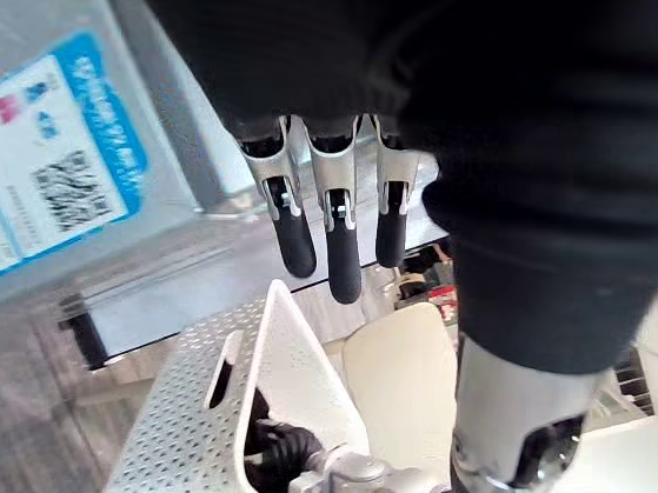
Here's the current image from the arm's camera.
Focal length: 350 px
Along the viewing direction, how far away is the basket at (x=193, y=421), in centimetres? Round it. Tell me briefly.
Roughly 38 centimeters from the viewpoint.
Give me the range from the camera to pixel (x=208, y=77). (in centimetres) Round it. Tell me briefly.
About 8 centimeters.
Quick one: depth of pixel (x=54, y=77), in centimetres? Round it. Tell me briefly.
14 centimeters.
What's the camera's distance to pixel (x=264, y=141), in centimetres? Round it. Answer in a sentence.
Its depth is about 13 centimeters.
